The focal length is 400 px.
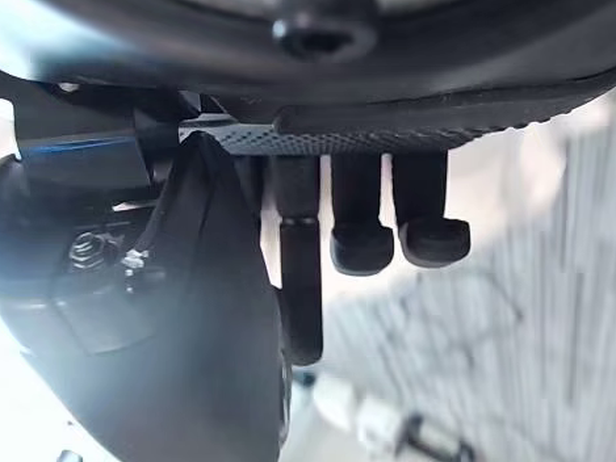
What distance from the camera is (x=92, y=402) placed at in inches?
2.30

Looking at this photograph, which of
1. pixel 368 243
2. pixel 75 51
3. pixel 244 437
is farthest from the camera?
pixel 368 243

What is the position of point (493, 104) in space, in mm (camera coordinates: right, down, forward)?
(31, -21, 66)

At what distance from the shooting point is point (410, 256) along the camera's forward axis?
0.464ft

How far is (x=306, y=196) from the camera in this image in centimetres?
13.4

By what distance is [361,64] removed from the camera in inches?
2.13

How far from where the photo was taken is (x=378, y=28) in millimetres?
52

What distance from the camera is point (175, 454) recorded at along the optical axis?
66mm

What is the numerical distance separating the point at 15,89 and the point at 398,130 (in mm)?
64

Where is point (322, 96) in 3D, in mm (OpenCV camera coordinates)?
(2, -19, 56)

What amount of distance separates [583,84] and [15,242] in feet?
0.29

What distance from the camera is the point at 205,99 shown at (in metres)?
0.07

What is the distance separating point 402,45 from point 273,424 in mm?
75

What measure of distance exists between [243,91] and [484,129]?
50 millimetres

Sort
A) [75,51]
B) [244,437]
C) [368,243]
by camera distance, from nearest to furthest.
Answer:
[75,51], [244,437], [368,243]

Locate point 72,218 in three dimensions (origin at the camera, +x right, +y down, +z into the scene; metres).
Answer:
(-0.033, -0.002, 0.055)

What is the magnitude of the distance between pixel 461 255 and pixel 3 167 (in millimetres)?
129

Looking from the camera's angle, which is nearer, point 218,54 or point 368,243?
point 218,54

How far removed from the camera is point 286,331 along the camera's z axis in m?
0.14

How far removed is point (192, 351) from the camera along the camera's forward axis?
60 mm

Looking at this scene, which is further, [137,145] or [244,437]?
[244,437]

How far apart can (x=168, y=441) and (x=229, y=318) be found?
0.84 inches
